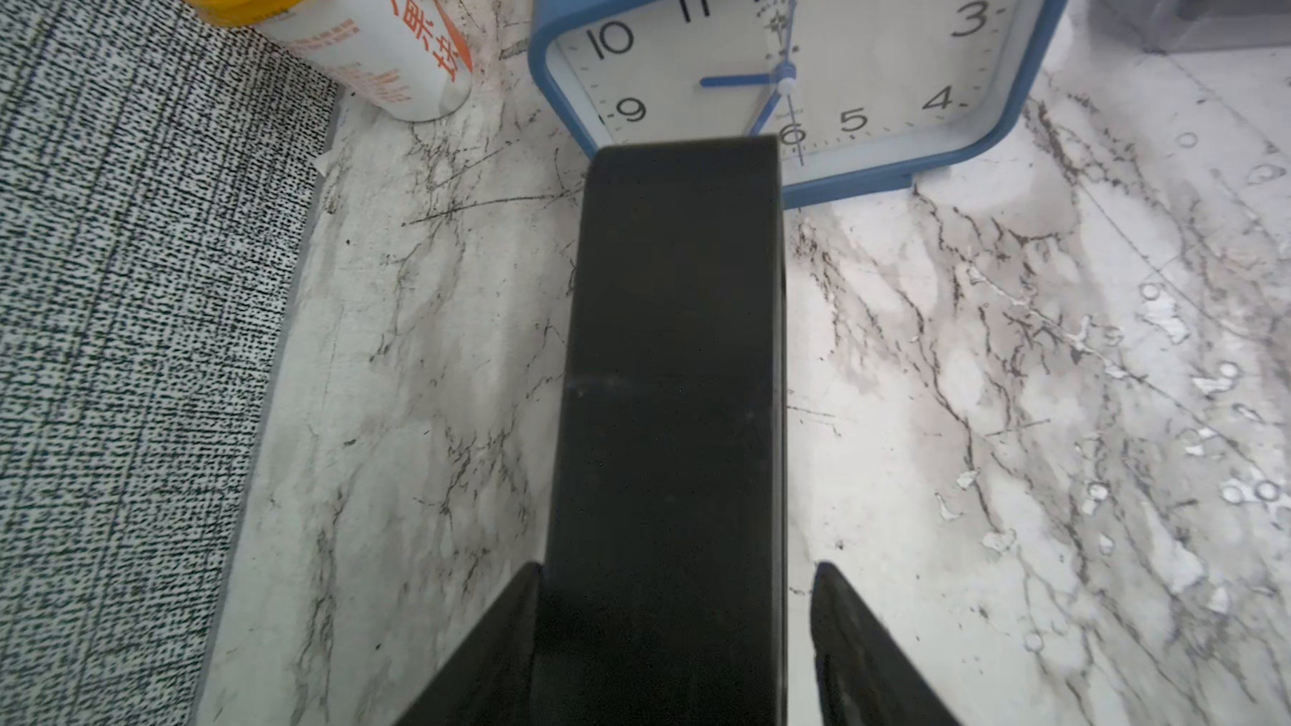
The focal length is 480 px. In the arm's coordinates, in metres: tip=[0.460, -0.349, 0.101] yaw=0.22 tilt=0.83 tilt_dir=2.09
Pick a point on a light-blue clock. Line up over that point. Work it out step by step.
Light-blue clock: pixel (835, 14)
Going straight down, the gripper lands at: (669, 585)
Offset right in the picture ≈ 0.046 m
Offset up in the picture ≈ 0.127 m
Picture right, in the arm's axes = (cos(yaw), sin(yaw)) = (cos(0.22), sin(0.22)) = (0.976, 0.218)
Picture up, in the arm's axes = (-sin(yaw), cos(yaw)) = (-0.218, 0.976)
Move = offset right × picture right + offset up × picture up = 0.046 × (0.976, 0.218) + 0.127 × (-0.218, 0.976) = (0.017, 0.134) m
Target = tip + move = (0.460, -0.349) + (0.017, 0.134) = (0.477, -0.215) m
Length of the move = √(0.017² + 0.134²) = 0.135 m
Lined up already (within 0.02 m)? 0.135 ≥ 0.02, so no
